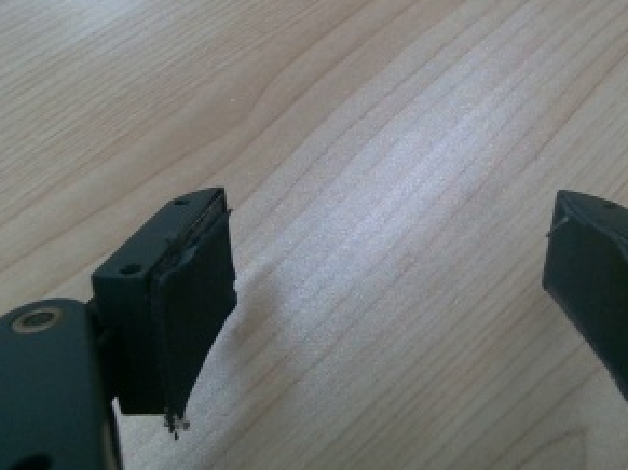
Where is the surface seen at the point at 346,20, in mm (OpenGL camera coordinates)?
(11, 71, -153)

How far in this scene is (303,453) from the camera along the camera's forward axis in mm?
112

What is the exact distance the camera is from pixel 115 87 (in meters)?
0.150

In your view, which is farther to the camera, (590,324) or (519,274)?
(519,274)

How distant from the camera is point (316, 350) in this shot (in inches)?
4.70

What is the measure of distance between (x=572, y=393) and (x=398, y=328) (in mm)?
46

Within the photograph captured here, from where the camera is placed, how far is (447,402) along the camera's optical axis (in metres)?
0.113

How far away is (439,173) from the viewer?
0.132m

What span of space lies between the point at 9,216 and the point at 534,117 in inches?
6.07

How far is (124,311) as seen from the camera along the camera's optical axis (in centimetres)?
7.2

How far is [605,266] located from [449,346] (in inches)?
1.85

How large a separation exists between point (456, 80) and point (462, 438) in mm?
103

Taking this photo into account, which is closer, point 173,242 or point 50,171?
point 173,242

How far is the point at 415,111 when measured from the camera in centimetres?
14.0

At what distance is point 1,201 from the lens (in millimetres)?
140

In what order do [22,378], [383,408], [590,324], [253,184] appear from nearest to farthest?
1. [22,378]
2. [590,324]
3. [383,408]
4. [253,184]

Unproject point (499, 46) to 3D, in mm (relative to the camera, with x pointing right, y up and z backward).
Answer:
(60, 61, -145)

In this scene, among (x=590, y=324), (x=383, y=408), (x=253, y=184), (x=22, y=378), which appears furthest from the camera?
(x=253, y=184)

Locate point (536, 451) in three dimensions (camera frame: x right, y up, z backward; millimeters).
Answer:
(53, -52, -107)

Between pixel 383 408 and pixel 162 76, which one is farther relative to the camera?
pixel 162 76

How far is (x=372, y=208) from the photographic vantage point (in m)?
0.131

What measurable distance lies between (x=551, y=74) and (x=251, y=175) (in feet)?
0.325

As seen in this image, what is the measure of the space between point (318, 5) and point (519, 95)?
73 millimetres
